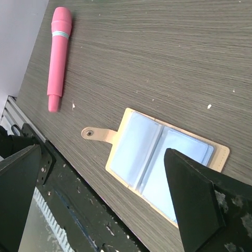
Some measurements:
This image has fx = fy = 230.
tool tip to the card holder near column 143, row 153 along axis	0.081m.
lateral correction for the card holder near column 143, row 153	Right.
